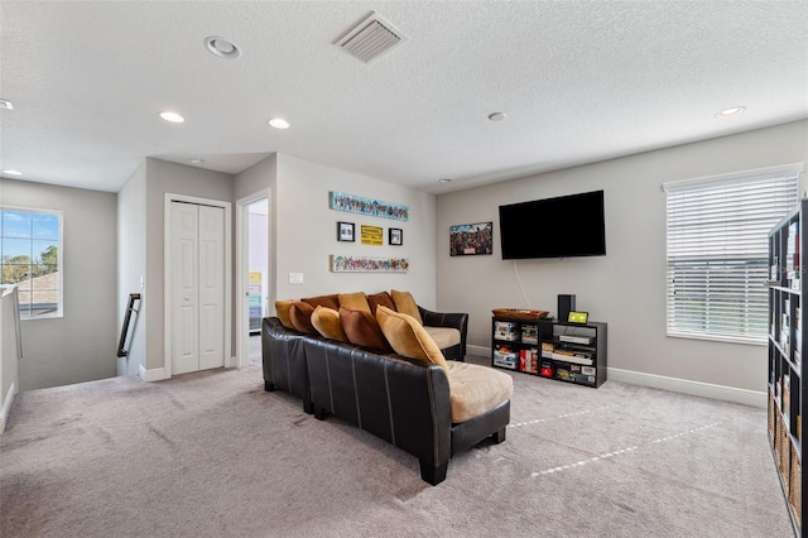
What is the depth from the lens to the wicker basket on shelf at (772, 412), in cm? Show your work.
Edge pixels: (772, 392), (771, 442)
Physical span across the line of sight ≈ 34.2 cm
Apparent span = √((772 − 771)² + (442 − 392)²) = 50 px
Focal length ≈ 350 px
Distance = focal length × physical span ÷ apparent span = 350 × 34.2 ÷ 50 = 239.4 cm
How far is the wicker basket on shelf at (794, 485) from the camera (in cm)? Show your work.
Edge pixels: (797, 452), (796, 533)
Physical span across the line of sight ≈ 36.9 cm
Apparent span = √((797 − 796)² + (533 − 452)²) = 81 px
Distance = focal length × physical span ÷ apparent span = 350 × 36.9 ÷ 81 = 159.4 cm
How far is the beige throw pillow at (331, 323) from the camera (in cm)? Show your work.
Edge pixels: (317, 306), (346, 341)
Physical span across the line of sight ≈ 34.7 cm
Apparent span = √((346 − 317)² + (341 − 306)²) = 45 px
Distance = focal length × physical span ÷ apparent span = 350 × 34.7 ÷ 45 = 269.9 cm
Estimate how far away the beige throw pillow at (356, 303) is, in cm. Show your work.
Edge pixels: (338, 299), (369, 304)
Physical span across the line of sight ≈ 38.1 cm
Apparent span = √((369 − 338)² + (304 − 299)²) = 31 px
Distance = focal length × physical span ÷ apparent span = 350 × 38.1 ÷ 31 = 430.2 cm
